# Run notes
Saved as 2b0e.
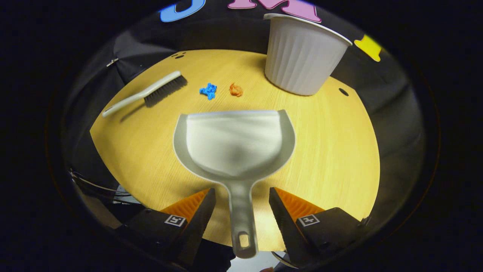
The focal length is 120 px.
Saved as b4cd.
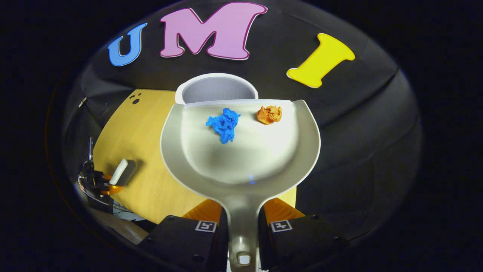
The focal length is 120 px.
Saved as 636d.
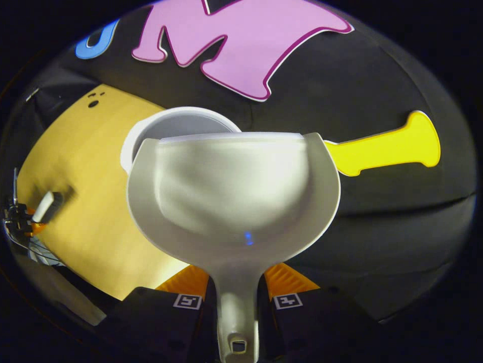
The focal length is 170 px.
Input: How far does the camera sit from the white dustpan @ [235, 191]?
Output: approximately 6.8 in
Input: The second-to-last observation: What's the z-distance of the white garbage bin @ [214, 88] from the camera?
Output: approximately 16.8 in
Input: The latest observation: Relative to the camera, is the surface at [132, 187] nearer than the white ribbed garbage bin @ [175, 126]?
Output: yep
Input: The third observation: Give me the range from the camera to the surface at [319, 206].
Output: approximately 5.8 in
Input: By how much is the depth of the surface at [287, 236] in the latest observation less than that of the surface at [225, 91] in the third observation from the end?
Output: 5.6 in
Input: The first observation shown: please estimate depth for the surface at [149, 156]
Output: approximately 7.8 in
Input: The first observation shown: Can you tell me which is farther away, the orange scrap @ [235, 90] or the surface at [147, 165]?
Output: the orange scrap @ [235, 90]
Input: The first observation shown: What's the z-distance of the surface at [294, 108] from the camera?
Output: approximately 10.4 in
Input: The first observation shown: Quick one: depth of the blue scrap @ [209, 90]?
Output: approximately 10.8 in
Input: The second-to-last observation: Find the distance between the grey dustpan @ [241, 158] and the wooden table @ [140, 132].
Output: approximately 23.0 in
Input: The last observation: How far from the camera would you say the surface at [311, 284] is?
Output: approximately 3.1 in
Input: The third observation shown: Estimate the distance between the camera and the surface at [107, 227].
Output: approximately 13.2 in
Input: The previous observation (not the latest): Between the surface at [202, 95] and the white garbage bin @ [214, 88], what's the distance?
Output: approximately 2.3 in
